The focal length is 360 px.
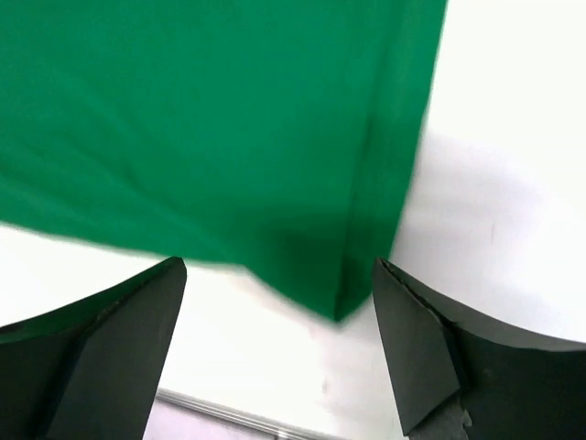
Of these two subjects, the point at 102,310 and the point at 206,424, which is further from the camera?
the point at 206,424

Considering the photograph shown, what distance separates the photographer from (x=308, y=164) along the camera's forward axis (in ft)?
0.711

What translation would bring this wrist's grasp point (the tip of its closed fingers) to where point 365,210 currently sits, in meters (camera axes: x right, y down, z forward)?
(0.050, -0.026, 0.069)

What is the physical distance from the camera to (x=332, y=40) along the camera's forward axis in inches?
7.38

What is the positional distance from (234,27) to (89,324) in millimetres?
176

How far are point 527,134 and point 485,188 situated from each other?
0.034 meters

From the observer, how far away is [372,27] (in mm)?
181

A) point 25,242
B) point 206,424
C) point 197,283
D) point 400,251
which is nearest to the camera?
point 400,251

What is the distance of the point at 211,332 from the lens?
28.8cm

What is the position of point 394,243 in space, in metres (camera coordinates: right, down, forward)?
(0.063, 0.011, 0.224)

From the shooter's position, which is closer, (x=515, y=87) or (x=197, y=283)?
(x=515, y=87)

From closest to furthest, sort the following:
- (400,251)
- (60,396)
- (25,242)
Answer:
1. (60,396)
2. (400,251)
3. (25,242)

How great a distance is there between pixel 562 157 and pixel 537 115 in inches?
1.05

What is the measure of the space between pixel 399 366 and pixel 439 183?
0.126 m

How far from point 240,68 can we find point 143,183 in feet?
0.343

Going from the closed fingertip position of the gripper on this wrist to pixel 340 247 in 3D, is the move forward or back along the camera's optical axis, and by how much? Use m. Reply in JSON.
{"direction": "forward", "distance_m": 0.083}

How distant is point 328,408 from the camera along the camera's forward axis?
0.953ft

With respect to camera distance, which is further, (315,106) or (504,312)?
(504,312)

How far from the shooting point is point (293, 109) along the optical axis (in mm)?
206

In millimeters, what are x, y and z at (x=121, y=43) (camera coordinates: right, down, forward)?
(-103, -109, 213)

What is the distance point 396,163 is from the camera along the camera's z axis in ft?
0.670

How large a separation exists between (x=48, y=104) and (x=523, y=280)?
326mm

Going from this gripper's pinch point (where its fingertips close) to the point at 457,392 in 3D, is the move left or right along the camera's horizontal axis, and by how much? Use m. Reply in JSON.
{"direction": "right", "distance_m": 0.040}

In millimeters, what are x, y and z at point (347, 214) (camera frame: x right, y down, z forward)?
(33, -7, 222)

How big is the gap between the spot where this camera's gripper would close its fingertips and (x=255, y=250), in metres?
0.099

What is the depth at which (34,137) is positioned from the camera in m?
0.252

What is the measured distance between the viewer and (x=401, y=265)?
0.229 meters
